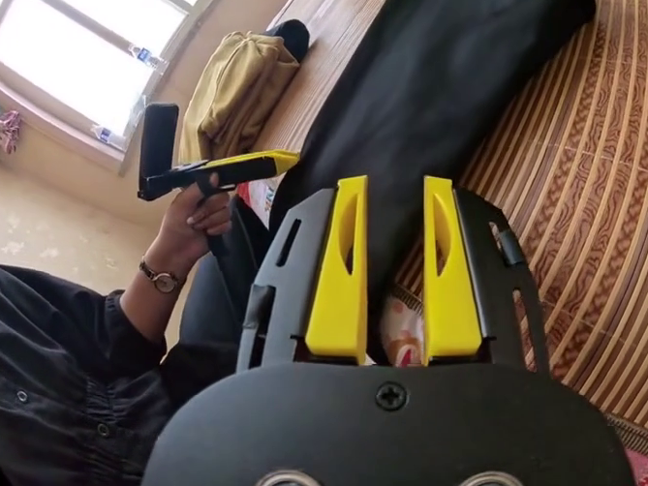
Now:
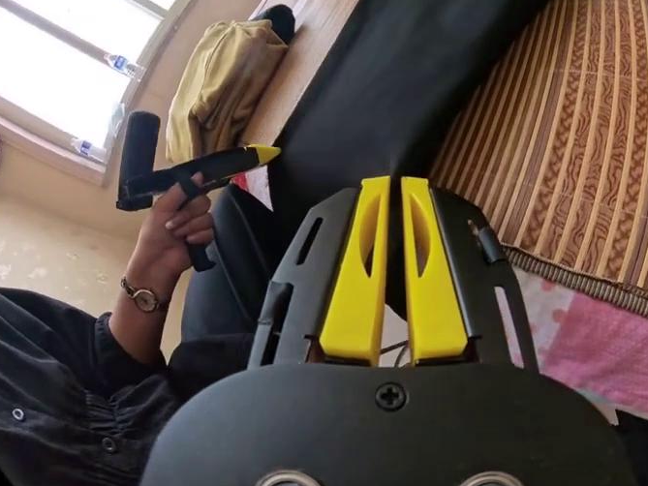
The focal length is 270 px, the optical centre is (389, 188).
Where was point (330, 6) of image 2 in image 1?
[346, 22]
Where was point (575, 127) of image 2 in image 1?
[559, 213]
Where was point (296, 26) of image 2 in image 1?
[311, 41]
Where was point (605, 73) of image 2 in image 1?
[606, 153]
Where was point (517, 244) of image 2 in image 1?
hidden
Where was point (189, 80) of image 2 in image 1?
[202, 90]
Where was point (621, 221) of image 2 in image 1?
[582, 327]
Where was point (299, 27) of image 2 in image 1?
[314, 42]
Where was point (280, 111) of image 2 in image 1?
[284, 135]
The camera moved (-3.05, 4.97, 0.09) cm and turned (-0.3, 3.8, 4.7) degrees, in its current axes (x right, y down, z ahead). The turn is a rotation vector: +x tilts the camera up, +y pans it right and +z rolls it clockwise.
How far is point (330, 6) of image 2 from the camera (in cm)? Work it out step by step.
Match in image 1: (346, 22)
Lens distortion: too large to triangulate
Depth ~ 45.9 cm
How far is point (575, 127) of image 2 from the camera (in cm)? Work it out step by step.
Match in image 1: (559, 213)
Lens distortion: too large to triangulate
Depth ~ 16.1 cm
